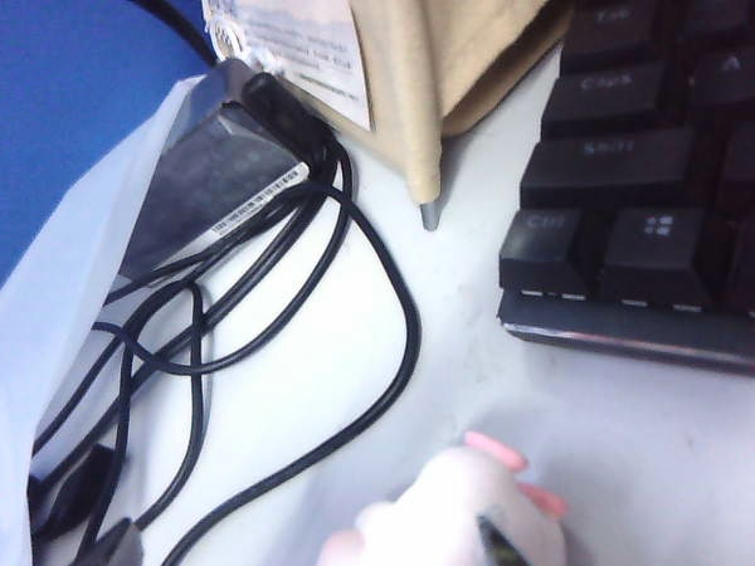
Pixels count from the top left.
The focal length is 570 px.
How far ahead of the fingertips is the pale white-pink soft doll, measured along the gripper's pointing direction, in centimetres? About 1.0cm, forward only.
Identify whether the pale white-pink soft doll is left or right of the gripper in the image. I'd say right.
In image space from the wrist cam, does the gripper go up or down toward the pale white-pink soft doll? Direction: down.
